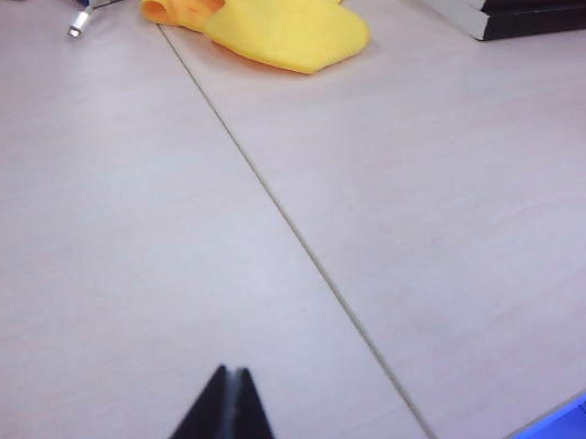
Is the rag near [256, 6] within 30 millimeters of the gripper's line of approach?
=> Yep.
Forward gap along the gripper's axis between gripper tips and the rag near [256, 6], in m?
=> 0.396 meters.
